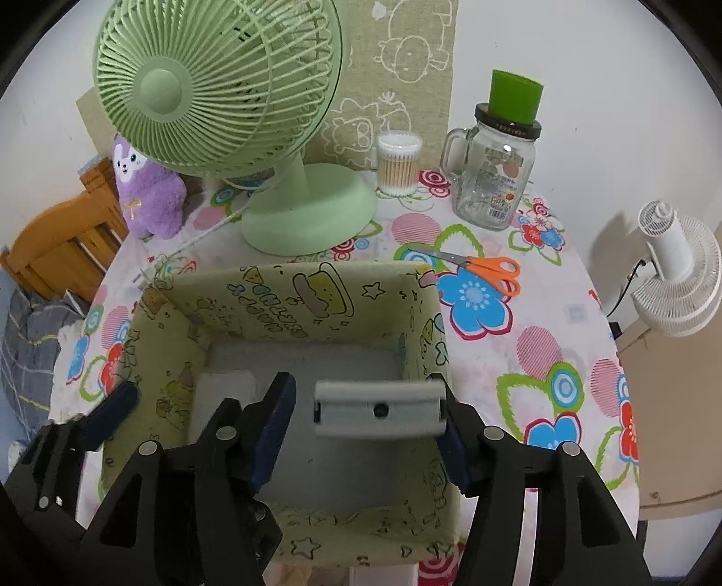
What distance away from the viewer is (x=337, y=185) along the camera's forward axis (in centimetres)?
32.3

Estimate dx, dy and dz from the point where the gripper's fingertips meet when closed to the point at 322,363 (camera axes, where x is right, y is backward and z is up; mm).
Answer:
(-29, -86, -7)

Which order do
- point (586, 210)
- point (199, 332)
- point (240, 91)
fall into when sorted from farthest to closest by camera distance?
point (586, 210) > point (199, 332) > point (240, 91)

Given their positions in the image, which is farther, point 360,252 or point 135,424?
point 360,252

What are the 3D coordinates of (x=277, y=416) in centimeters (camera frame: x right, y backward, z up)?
(-2.8, -8.9, -3.8)

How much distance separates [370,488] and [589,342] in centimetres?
25.8

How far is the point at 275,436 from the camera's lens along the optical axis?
8.5 cm

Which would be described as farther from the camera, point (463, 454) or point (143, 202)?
point (143, 202)

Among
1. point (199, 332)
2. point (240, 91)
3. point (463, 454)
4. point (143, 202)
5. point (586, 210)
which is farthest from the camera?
point (586, 210)

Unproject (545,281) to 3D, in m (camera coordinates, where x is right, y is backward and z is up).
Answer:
(0.209, -0.260, 0.030)

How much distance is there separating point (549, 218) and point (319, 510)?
437mm

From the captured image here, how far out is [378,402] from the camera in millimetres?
86

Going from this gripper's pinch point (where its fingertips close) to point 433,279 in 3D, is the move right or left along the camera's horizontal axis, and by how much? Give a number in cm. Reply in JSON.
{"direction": "right", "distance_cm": 4.0}

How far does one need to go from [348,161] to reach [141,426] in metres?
0.41

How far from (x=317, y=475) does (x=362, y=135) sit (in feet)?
1.34

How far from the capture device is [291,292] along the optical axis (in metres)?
0.17

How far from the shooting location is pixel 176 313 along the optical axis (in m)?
0.18

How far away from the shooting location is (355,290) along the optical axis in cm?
16.8

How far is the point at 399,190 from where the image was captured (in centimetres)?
33.6

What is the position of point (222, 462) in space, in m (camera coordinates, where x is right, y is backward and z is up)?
(-0.038, -0.062, -0.043)

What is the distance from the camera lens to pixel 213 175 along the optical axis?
0.638 ft

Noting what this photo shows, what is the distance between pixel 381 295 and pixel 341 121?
0.30 meters

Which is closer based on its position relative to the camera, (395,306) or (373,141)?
(395,306)

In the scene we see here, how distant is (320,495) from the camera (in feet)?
0.55

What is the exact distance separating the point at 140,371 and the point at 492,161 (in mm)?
354

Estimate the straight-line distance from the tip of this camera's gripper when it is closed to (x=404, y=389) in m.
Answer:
0.05

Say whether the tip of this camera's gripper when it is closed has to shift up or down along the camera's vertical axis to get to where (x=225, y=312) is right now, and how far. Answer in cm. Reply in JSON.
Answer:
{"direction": "up", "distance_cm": 3.4}
